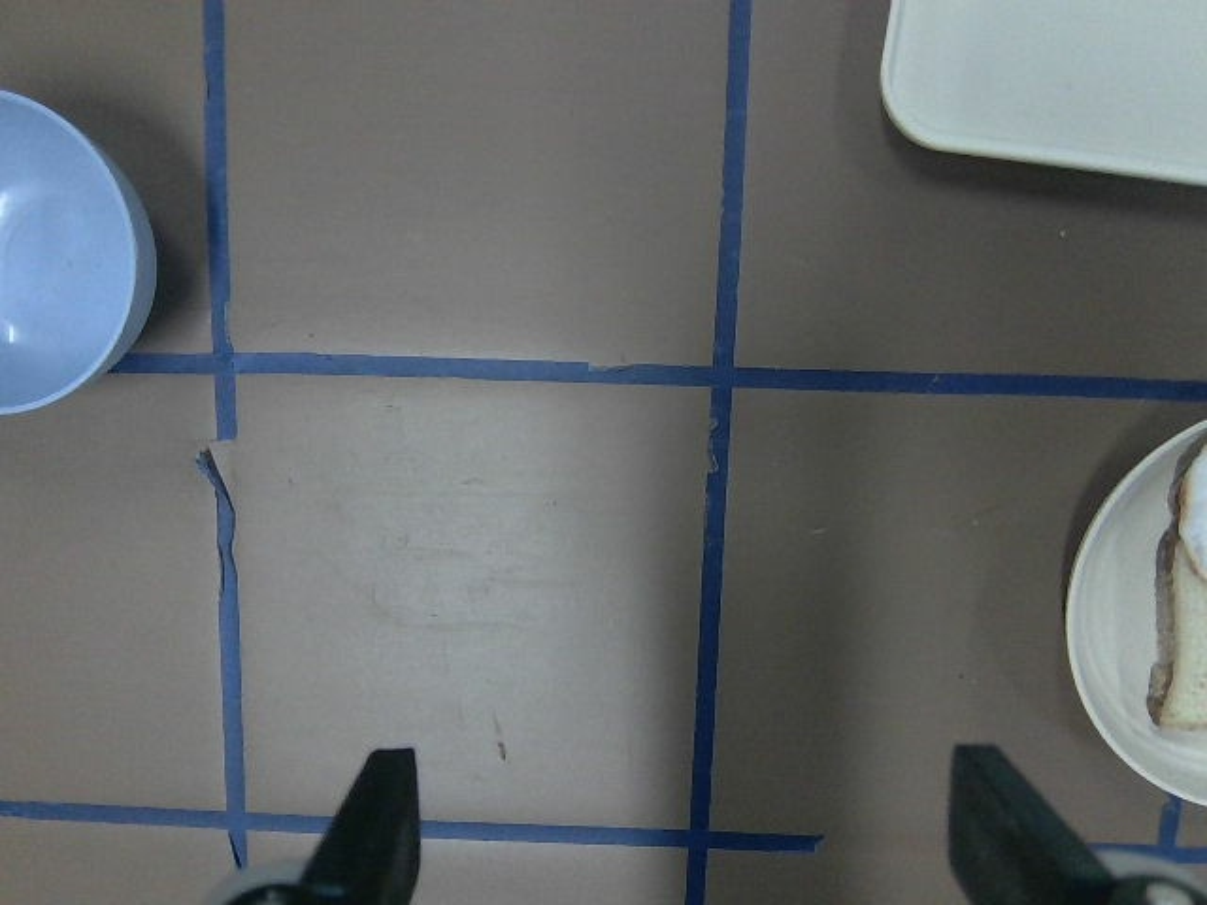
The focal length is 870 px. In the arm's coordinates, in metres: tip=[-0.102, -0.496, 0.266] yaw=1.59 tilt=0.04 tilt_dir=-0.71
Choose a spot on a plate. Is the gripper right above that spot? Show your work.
Plate: at (1117, 641)
Spot straight below the gripper: (647, 498)
Error right in the picture ≈ 0.231 m
Error up in the picture ≈ -0.071 m
Picture right, in the arm's axes = (cos(yaw), sin(yaw)) = (cos(1.59), sin(1.59)) = (-0.019, 1.000)
Picture up, in the arm's axes = (-sin(yaw), cos(yaw)) = (-1.000, -0.019)
Move = error right × picture right + error up × picture up = 0.231 × (-0.019, 1.000) + (-0.071) × (-1.000, -0.019) = (0.067, 0.232) m
Target = tip + move = (-0.102, -0.496) + (0.067, 0.232) = (-0.035, -0.264) m
Distance to move = √(0.067² + 0.232²) = 0.241 m
Lined up (within 0.02 m)? 0.241 ≥ 0.02, so no
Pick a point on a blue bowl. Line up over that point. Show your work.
Blue bowl: at (57, 246)
Spot straight below the gripper: (647, 498)
Error right in the picture ≈ -0.281 m
Error up in the picture ≈ 0.126 m
Picture right, in the arm's axes = (cos(yaw), sin(yaw)) = (cos(1.59), sin(1.59)) = (-0.019, 1.000)
Picture up, in the arm's axes = (-sin(yaw), cos(yaw)) = (-1.000, -0.019)
Move = error right × picture right + error up × picture up = -0.281 × (-0.019, 1.000) + 0.126 × (-1.000, -0.019) = (-0.121, -0.283) m
Target = tip + move = (-0.102, -0.496) + (-0.121, -0.283) = (-0.223, -0.779) m
Distance to move = √((-0.121)² + (-0.283)²) = 0.308 m
Lined up already (within 0.02 m)? 0.308 ≥ 0.02, so no
